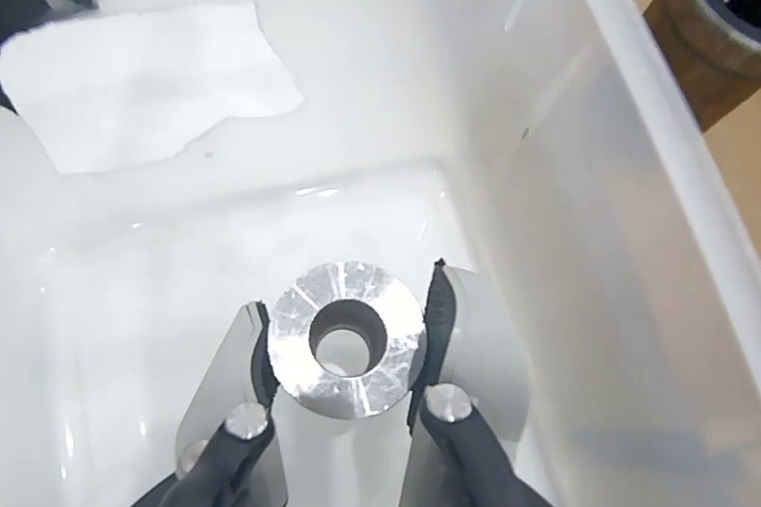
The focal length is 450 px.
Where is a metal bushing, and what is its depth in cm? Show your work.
Position in the image: (355, 297)
Edge pixels: (338, 417), (353, 261)
Apparent size = √((353 - 338)² + (417 - 261)²) = 157 px
True size ≈ 3.9 cm
Depth = focal length × true size / apparent size = 450 × 3.9 / 157 = 11.2 cm
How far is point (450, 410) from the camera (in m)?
0.088
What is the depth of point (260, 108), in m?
0.140
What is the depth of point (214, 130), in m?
0.144
